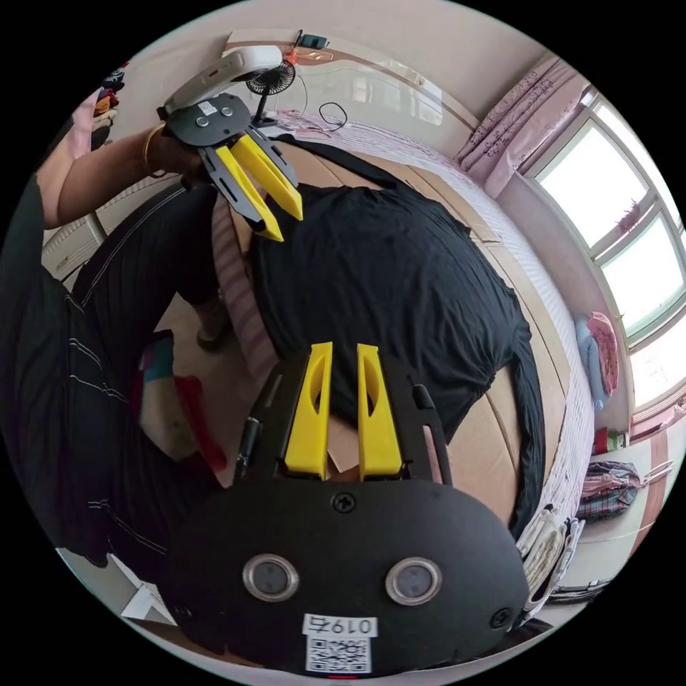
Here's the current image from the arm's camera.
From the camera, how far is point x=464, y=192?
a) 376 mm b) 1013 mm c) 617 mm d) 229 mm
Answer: b
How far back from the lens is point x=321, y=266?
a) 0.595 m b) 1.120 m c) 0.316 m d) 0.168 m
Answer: c
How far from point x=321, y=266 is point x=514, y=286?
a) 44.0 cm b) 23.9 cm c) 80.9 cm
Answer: c
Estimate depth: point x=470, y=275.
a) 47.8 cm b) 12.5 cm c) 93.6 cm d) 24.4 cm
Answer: a
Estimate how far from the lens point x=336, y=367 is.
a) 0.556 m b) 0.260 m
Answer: b
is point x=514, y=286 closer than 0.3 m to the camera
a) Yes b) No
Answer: b
